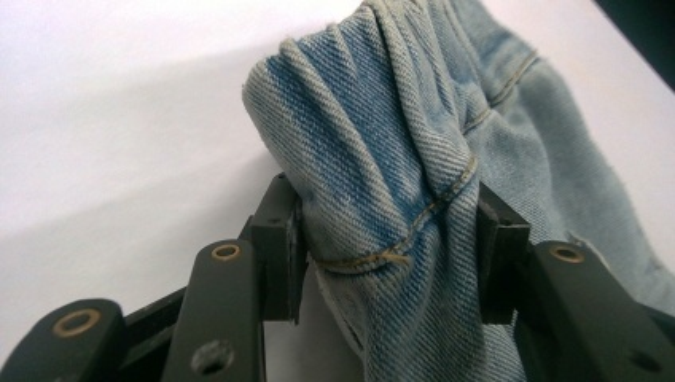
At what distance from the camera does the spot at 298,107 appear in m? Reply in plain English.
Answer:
0.082 m, roughly.
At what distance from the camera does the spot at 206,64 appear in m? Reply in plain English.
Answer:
0.147 m, roughly.
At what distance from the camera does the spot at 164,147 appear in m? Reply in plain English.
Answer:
0.126 m, roughly.
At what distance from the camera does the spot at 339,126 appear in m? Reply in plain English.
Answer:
0.081 m, roughly.
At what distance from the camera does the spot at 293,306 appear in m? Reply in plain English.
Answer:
0.081 m, roughly.
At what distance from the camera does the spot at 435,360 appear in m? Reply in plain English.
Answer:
0.082 m, roughly.
